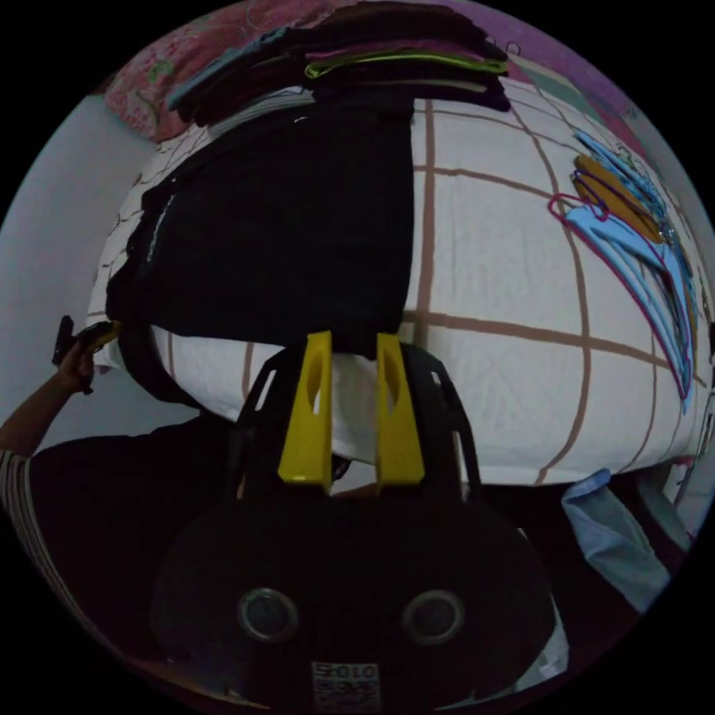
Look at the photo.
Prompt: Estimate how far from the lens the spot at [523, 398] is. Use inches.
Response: 7.0 inches

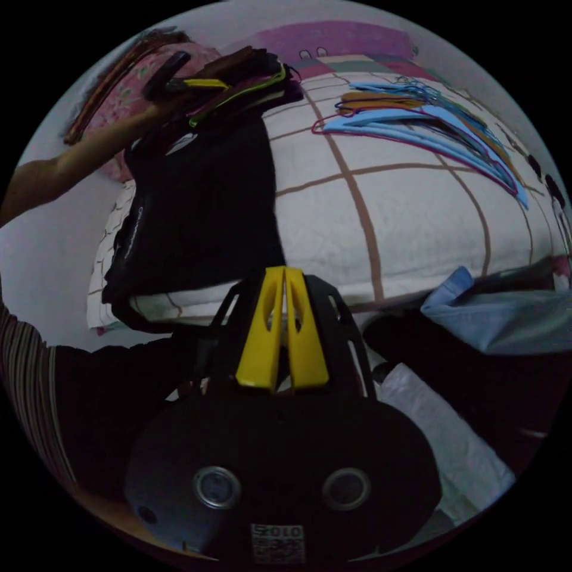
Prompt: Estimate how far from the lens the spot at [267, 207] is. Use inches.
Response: 10.1 inches

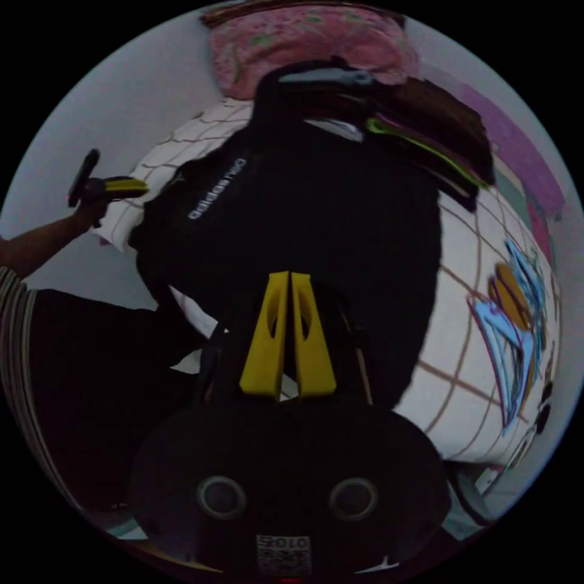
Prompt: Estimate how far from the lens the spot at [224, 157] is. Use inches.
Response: 13.9 inches

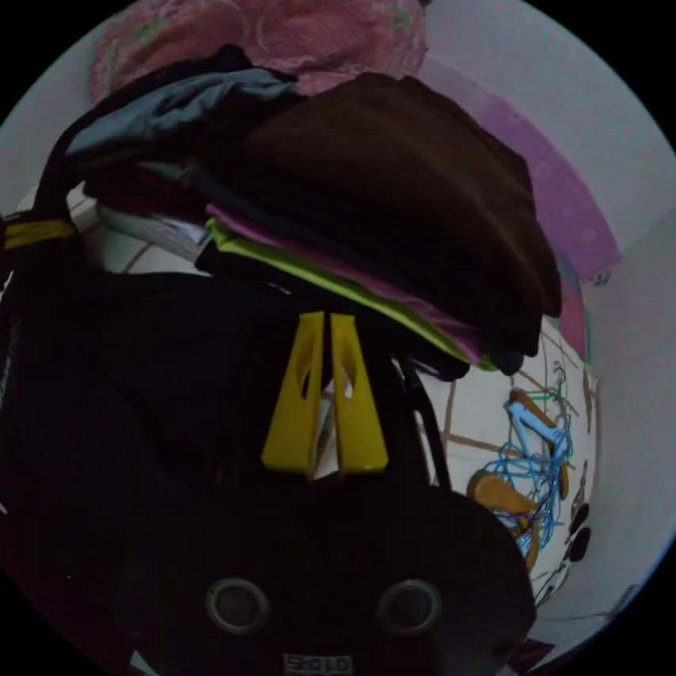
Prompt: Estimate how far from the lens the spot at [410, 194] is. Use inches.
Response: 5.0 inches

